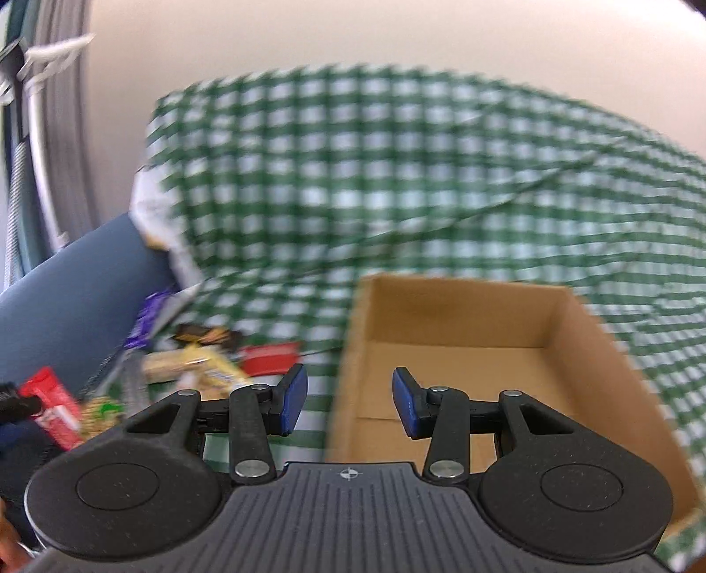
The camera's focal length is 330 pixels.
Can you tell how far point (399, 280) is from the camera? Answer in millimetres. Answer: 389 millimeters
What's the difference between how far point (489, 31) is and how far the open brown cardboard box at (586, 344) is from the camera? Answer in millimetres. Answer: 191 millimeters
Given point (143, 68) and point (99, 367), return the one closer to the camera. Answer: Point (99, 367)
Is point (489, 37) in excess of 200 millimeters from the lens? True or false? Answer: True
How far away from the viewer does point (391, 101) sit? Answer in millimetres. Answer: 553 millimeters
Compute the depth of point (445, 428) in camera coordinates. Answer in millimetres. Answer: 71 millimeters
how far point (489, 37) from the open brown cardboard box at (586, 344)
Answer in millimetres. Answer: 668 millimeters
